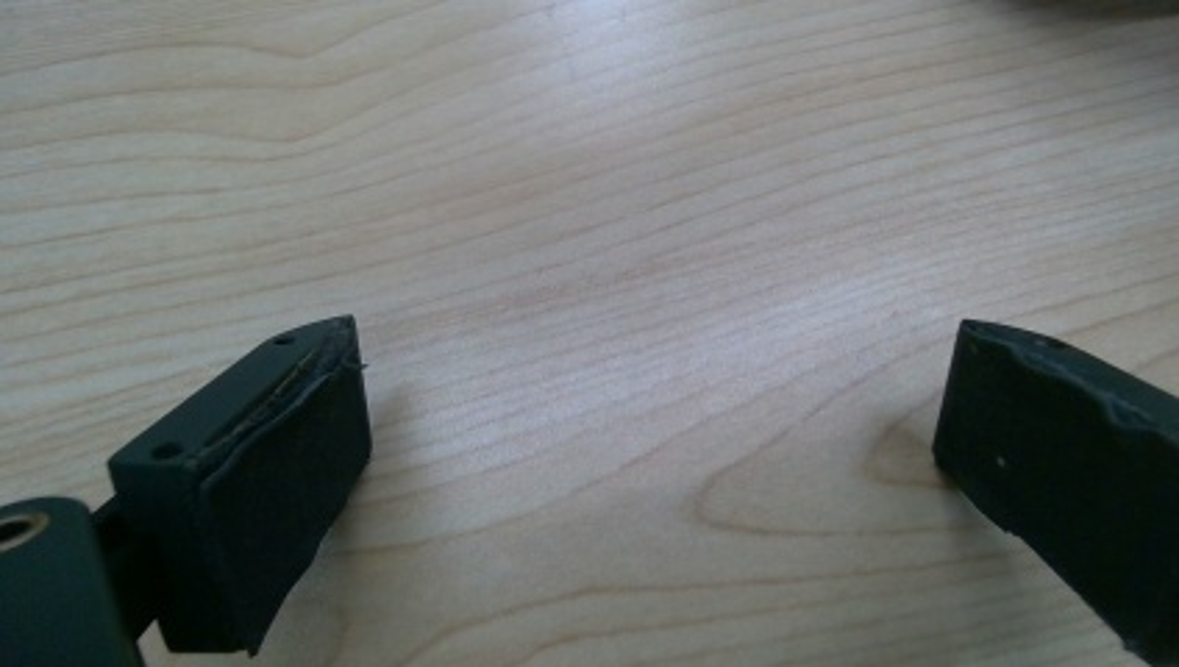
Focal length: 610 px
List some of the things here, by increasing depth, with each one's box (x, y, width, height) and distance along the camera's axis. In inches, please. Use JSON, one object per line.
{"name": "dark object", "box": [0, 317, 370, 350], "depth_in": 2.4}
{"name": "dark object", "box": [934, 320, 245, 344], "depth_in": 2.7}

